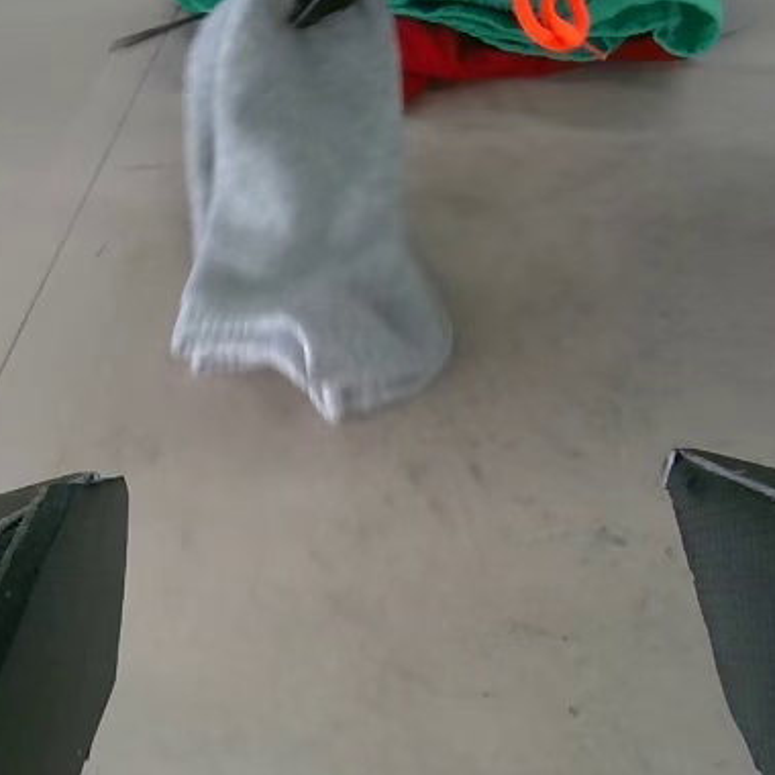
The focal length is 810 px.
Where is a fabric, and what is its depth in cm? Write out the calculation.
Location: (308, 288)
Edge pixels: (308, 397), (328, 18)
Size in pixels = sqrt((328 - 308)^2 + (397 - 18)^2) = 380 px
True size: about 13.3 cm
Distance from the camera = focal length * true size / size in pixels = 810 * 13.3 / 380 = 28.4 cm
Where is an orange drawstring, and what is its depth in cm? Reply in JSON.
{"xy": [559, 33], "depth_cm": 30.8}
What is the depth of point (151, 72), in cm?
43.4
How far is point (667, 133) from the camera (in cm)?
34.1
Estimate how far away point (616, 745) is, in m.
0.192
